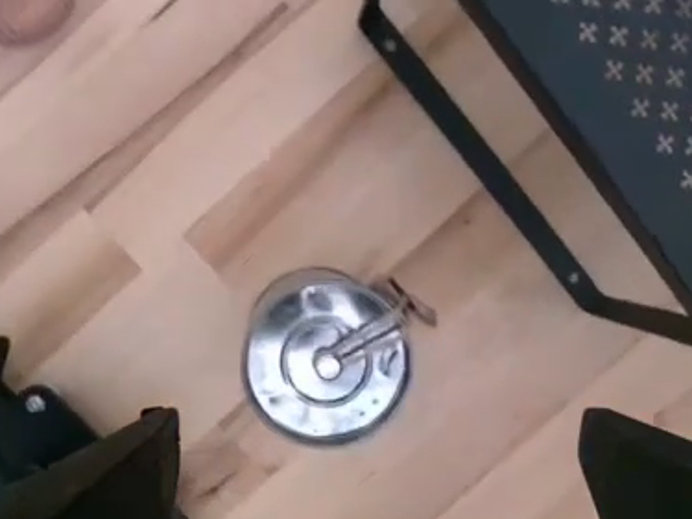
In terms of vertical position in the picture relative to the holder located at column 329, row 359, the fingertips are further down.
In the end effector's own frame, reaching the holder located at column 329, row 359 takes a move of 1.2cm left, 4.4cm down and 14.8cm forward.
